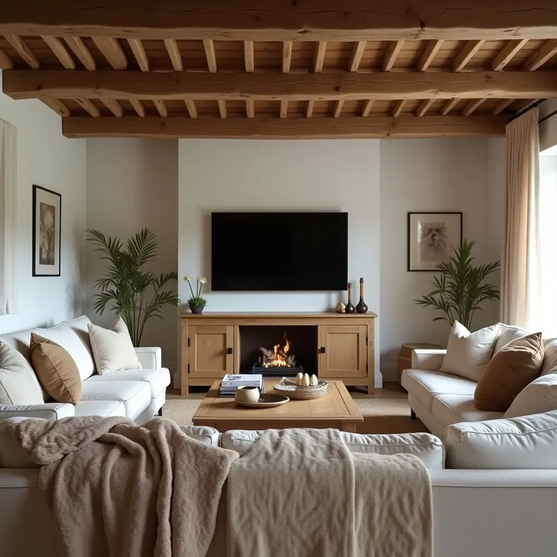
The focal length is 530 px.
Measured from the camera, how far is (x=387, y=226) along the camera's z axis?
239 inches

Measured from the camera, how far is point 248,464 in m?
1.51

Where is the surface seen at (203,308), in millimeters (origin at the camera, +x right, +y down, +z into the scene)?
(-788, 312, 5547)

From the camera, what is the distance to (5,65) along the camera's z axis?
13.1 ft

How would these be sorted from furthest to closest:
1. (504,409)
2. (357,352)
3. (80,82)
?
(357,352)
(80,82)
(504,409)

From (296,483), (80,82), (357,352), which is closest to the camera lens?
(296,483)

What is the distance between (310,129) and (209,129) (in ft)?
3.36

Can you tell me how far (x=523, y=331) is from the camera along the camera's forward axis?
11.9ft

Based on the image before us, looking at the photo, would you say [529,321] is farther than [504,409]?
Yes

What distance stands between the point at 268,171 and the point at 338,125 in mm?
883

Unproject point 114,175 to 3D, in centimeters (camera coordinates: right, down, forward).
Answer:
(-188, -118, 604)

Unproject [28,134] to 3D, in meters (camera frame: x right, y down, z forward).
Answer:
(-2.14, -1.24, 4.51)

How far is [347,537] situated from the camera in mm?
1436

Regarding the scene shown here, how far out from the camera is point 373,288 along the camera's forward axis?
18.8ft

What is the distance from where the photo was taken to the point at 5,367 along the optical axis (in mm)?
2902

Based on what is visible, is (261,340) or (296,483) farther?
(261,340)

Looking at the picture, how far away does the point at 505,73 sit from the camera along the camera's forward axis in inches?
164

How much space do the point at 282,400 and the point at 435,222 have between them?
3.54 m

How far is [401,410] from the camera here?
186 inches

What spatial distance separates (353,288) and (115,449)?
172 inches

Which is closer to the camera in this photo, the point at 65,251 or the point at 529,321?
the point at 529,321

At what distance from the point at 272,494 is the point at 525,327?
3800 millimetres

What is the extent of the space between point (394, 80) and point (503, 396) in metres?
2.55
